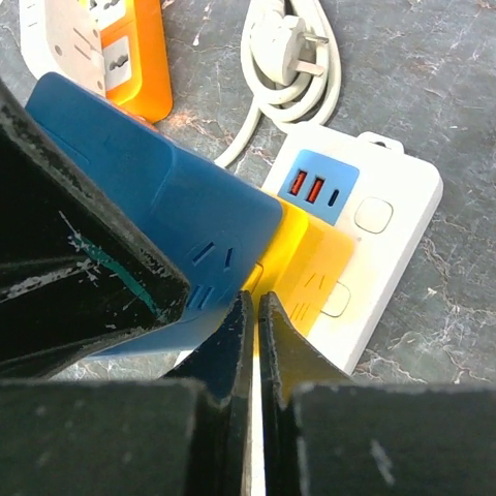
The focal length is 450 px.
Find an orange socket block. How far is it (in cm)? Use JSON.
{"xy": [142, 35], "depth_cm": 28.9}
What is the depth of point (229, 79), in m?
0.29
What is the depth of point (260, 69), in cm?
25.0
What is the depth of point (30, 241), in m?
0.07
